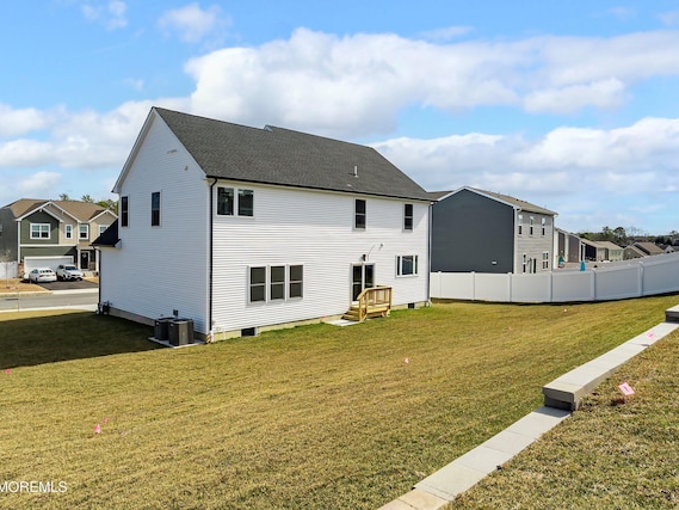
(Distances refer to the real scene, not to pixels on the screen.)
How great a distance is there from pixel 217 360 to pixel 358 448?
8.41 meters

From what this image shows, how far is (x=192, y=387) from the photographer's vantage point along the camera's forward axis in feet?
33.0

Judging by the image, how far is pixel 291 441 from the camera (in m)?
5.91

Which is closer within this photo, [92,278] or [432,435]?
[432,435]

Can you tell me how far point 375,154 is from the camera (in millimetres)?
26046

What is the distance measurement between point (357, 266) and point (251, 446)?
48.6 ft

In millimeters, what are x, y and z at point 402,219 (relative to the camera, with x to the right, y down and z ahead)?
(3167, -1803, 22631)

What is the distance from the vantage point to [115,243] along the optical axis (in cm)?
2096

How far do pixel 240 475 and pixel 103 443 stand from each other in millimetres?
2825

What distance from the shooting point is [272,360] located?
41.6ft

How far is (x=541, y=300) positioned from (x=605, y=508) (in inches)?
919

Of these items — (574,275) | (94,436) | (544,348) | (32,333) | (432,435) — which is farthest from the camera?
(574,275)

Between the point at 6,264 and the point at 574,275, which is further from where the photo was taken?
the point at 6,264

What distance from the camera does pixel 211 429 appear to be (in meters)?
6.84

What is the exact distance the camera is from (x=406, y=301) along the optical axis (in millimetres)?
22996

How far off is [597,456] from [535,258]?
3476 cm

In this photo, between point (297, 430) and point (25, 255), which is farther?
point (25, 255)

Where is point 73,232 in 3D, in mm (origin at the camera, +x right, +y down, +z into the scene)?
(-27608, -2359, 46009)

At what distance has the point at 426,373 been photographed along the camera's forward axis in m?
9.23

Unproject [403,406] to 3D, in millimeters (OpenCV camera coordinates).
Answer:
(989, 2333, 6940)

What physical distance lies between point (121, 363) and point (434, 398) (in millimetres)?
9630

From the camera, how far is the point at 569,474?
13.5 ft

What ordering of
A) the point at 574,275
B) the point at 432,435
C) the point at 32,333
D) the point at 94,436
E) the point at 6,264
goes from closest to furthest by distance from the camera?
the point at 432,435
the point at 94,436
the point at 32,333
the point at 574,275
the point at 6,264
